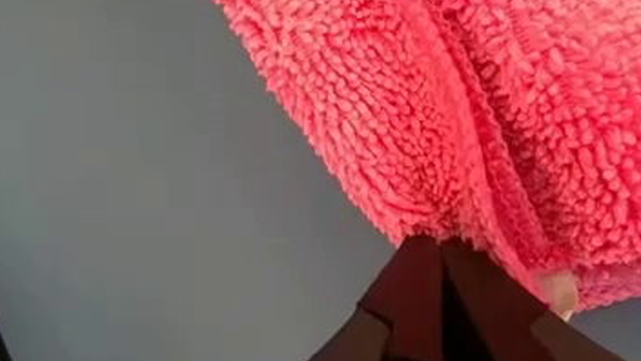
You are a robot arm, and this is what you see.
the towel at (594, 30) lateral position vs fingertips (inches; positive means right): +1.0
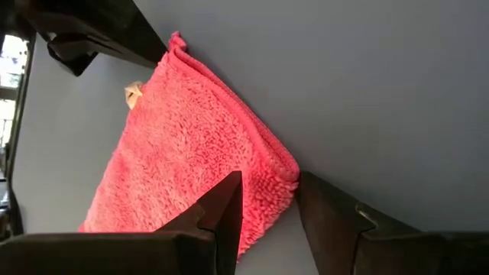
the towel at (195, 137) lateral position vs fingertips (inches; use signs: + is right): -1.5
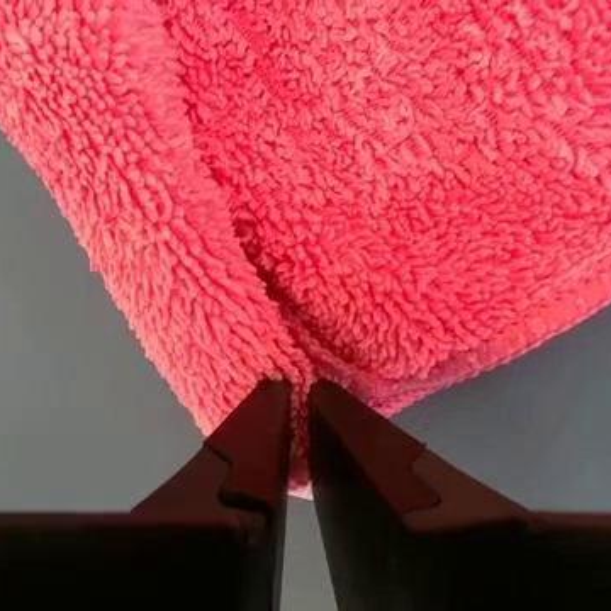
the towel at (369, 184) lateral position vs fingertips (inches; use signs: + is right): +0.6
